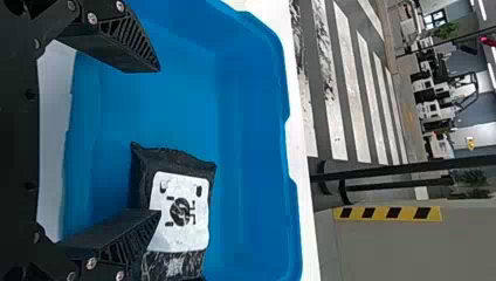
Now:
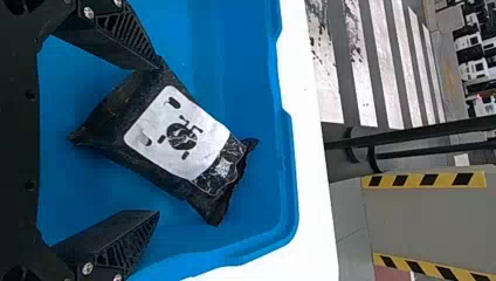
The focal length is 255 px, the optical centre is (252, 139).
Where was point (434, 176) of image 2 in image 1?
[398, 209]
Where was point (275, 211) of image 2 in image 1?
[284, 261]
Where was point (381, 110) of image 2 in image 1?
[351, 145]
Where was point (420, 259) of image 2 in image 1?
out of view
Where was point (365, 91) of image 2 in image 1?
[337, 127]
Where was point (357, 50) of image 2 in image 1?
[330, 89]
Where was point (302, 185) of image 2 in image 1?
hidden
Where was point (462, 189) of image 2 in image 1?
[422, 222]
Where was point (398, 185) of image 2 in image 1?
[366, 217]
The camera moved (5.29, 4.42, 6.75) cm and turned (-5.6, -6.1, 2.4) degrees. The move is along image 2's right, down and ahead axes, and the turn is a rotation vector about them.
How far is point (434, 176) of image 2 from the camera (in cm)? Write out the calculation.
Match in image 1: (398, 209)
Lens distortion: small
Corrected for the turn = (398, 209) rotated by (5.6, 6.1, -2.4) degrees = (435, 180)
Disparity in y = 180 - 176 = 4 px, too small to triangulate
Estimated depth ≈ 178.1 cm
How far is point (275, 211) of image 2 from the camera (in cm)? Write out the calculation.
Match in image 1: (284, 261)
Lens distortion: small
Corrected for the turn = (284, 261) rotated by (5.6, 6.1, -2.4) degrees = (315, 232)
Disparity in x = 315 - 275 = 40 px
Pixels from centre = 315 - 252 = 63 px
Depth = (focal length * move right - pixels from centre * move ahead) / disparity = (255 * 5.29 - 63 * 6.75) / 40 = (1348.95 - 425.25) / 40 = 923.7 / 40 = 23.1 cm
